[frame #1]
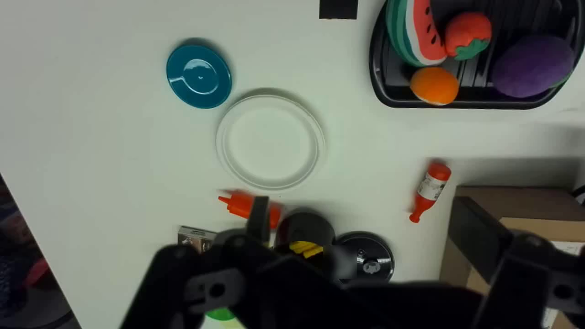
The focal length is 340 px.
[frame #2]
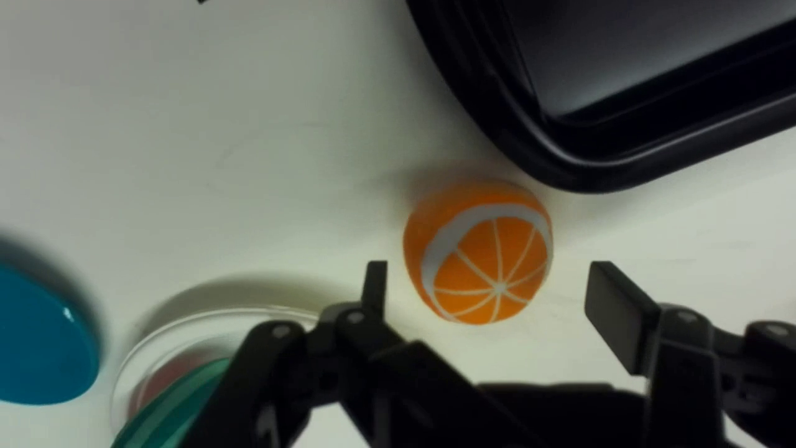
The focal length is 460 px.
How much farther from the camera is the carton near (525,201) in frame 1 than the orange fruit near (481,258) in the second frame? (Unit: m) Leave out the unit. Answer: 0.341
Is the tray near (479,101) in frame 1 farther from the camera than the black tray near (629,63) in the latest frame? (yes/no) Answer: Yes
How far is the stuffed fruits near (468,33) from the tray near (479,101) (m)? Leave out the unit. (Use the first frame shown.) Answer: 0.104
